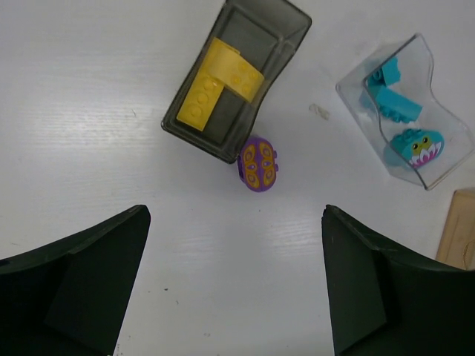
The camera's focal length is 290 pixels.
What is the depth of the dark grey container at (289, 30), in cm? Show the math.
Actual size: about 7.9 cm
Opposite edges: (200, 52), (270, 88)
Size in the image = sqrt((270 - 200)^2 + (88 - 52)^2) = 79 px
Depth = focal length * actual size / size in the image = 290 * 7.9 / 79 = 29.0 cm
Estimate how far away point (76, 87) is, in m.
0.307
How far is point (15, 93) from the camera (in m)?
0.299
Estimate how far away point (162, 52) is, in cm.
31.5
